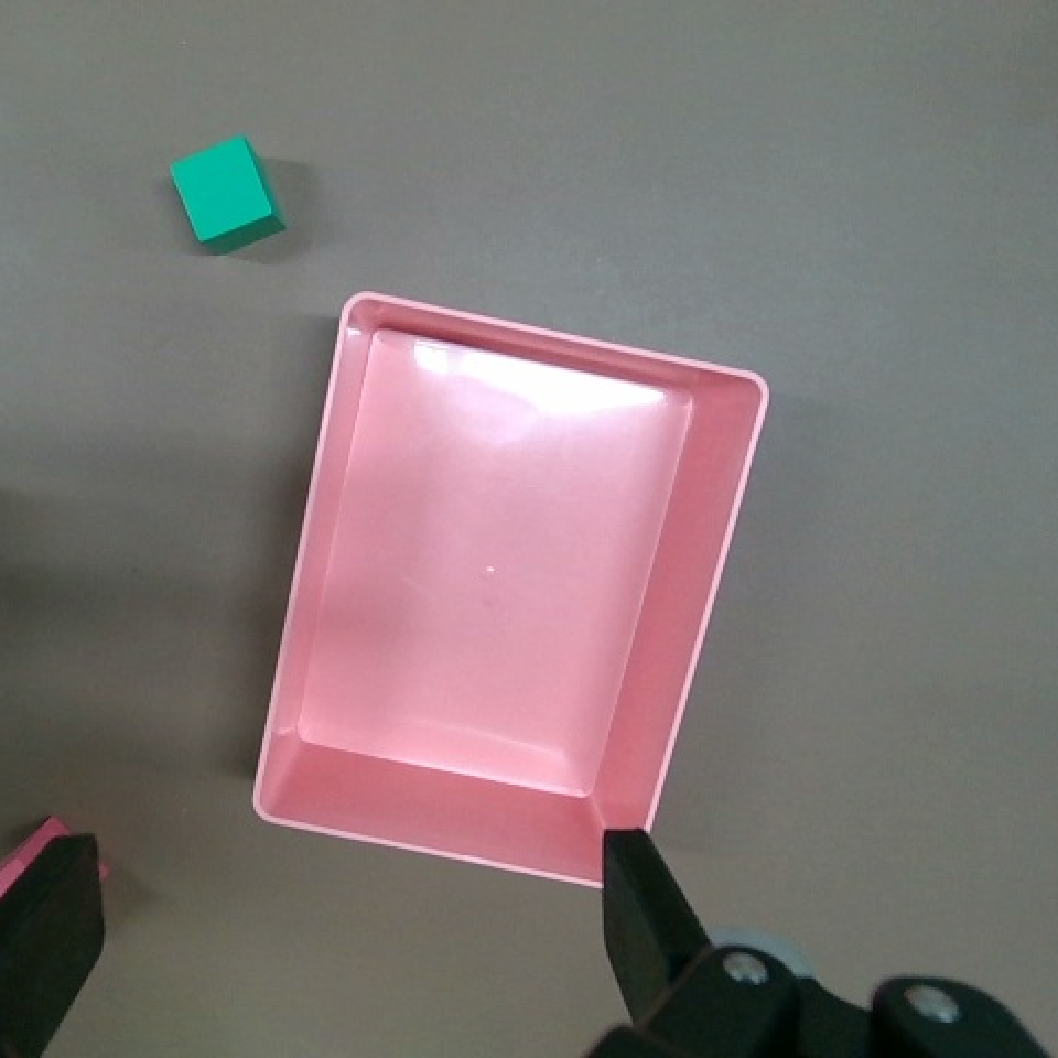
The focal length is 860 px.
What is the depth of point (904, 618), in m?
0.59
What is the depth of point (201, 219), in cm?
51.2
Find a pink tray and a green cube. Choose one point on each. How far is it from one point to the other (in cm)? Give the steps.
Pink tray: at (523, 505), depth ≈ 58.2 cm
Green cube: at (219, 181), depth ≈ 50.6 cm
Gap in the image plane ≈ 27.0 cm
Depth gap = 58.2 − 50.6 = 7.6 cm
Distance = √(gap in the image plane² + depth gap²) = √(27.0² + 7.6²) = 28.0 cm
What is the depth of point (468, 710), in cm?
60.9
